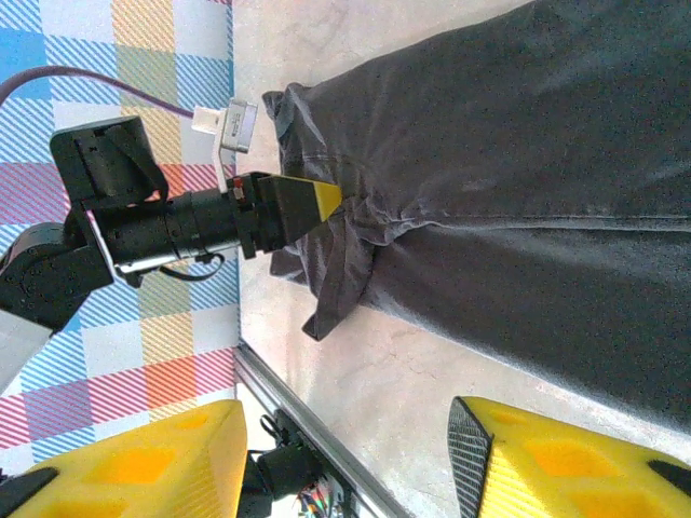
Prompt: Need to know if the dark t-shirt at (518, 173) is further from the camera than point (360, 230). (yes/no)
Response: No.

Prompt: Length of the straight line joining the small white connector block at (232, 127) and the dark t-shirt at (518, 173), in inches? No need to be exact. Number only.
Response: 9

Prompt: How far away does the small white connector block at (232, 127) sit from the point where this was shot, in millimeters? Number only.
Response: 350

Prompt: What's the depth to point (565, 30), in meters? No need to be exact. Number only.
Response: 0.23

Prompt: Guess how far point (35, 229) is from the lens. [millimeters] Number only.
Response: 344

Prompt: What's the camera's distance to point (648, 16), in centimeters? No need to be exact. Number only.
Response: 20

